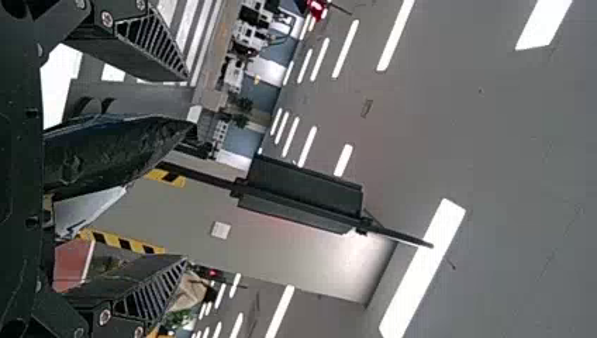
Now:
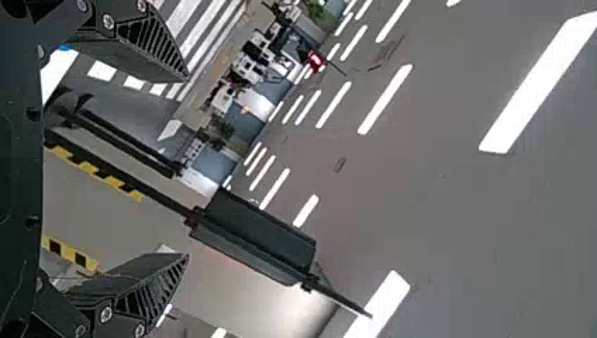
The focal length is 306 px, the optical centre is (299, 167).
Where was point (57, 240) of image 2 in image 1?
[125, 238]
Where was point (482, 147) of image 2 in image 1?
[519, 46]
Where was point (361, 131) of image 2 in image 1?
[380, 68]
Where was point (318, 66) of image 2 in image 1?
[320, 13]
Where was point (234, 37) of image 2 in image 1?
[227, 5]
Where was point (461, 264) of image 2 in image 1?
[516, 175]
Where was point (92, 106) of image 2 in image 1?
[115, 109]
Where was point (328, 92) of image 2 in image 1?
[337, 37]
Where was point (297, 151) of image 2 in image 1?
[320, 106]
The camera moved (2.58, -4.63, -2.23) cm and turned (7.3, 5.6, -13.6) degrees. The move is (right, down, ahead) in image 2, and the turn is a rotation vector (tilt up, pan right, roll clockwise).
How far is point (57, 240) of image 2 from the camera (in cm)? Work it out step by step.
Match in image 1: (125, 238)
Lens distortion: small
Corrected for the turn = (125, 238) rotated by (-7.3, -5.6, 13.6) degrees = (59, 235)
Disparity in y = 235 - 240 = -5 px, too small to triangulate
Estimated depth ≈ 202.7 cm
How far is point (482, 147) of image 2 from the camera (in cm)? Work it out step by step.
Match in image 1: (519, 46)
Lens distortion: small
Corrected for the turn = (519, 46) rotated by (-7.3, -5.6, 13.6) degrees = (487, 141)
Disparity in y = 141 - 147 = -6 px, too small to triangulate
Estimated depth ≈ 232.8 cm
